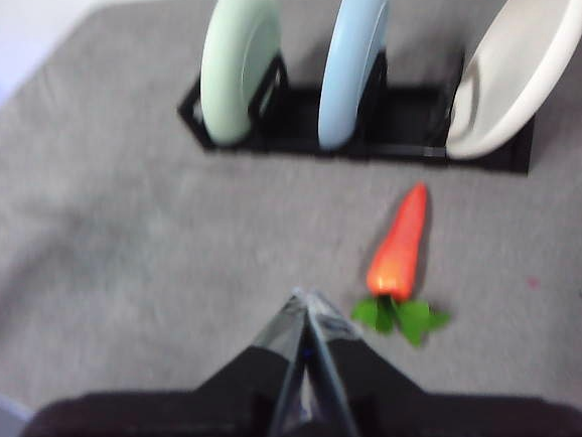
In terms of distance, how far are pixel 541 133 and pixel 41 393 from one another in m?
0.591

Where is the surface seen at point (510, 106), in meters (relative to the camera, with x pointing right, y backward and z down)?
(0.178, -0.364, -0.091)

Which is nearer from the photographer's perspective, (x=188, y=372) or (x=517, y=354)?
(x=517, y=354)

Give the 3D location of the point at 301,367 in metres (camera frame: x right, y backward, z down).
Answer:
(0.003, -0.113, 0.037)

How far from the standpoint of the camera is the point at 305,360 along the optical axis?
0.381ft

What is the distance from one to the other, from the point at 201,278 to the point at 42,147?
1.390 ft

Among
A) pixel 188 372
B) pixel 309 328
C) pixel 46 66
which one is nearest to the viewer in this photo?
pixel 309 328

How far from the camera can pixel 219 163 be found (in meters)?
0.601

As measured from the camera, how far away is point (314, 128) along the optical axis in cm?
56.7

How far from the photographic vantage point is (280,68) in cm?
58.3

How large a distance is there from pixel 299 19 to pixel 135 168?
1.145 ft

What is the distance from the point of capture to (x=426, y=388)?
1.230 ft

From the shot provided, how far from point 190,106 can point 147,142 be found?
13.5cm

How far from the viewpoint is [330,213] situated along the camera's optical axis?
50.0cm

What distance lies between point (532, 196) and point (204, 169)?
0.388m

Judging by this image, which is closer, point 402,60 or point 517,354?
point 517,354

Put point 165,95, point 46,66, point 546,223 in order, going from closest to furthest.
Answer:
point 546,223
point 165,95
point 46,66

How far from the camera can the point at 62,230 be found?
0.619 meters

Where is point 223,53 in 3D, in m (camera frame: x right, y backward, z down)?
(-0.065, -0.438, -0.158)

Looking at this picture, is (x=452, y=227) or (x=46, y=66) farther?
(x=46, y=66)

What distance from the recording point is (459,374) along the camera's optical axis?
37.2 cm

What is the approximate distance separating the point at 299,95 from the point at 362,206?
0.201 meters

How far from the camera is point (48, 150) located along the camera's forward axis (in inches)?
28.98
